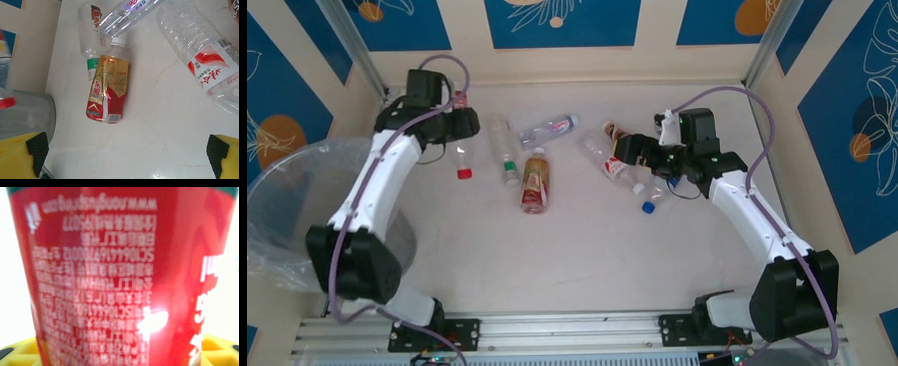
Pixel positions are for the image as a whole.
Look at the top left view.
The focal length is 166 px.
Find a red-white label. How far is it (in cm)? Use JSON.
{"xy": [210, 65], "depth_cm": 19.6}
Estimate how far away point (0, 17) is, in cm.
64.0
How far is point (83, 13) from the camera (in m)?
0.432
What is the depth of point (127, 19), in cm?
36.7
